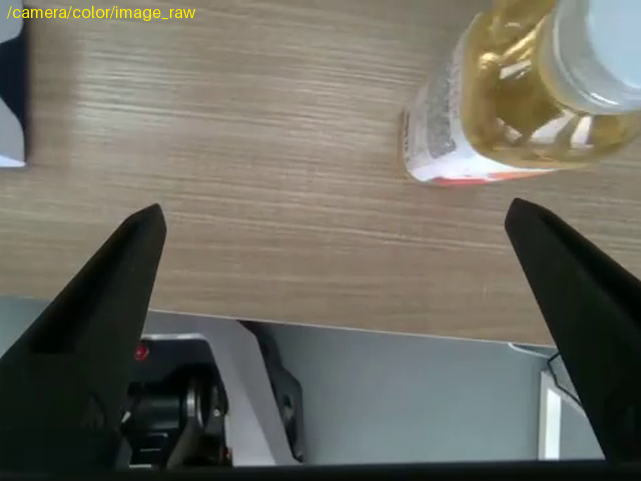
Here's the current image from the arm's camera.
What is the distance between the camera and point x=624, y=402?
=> 79 mm
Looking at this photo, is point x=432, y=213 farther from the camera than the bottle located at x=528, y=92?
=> yes
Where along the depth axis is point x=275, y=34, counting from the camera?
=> 283 mm
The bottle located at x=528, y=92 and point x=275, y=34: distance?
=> 190 mm
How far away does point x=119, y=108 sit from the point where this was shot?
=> 280 mm
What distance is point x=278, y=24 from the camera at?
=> 283 mm
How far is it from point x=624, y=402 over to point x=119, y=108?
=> 298 mm
